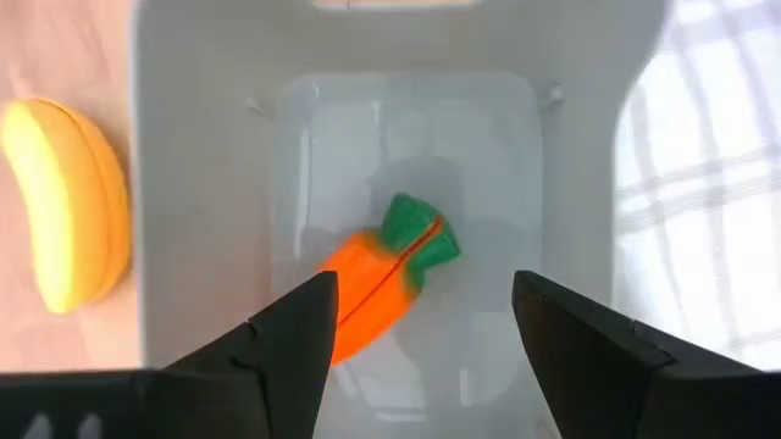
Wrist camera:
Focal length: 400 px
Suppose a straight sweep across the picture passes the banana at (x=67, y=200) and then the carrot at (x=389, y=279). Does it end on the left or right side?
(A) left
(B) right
(B) right
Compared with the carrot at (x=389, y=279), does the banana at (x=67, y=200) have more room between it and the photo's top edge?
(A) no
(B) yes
(A) no
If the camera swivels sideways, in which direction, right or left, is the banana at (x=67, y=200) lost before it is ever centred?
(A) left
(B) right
(B) right
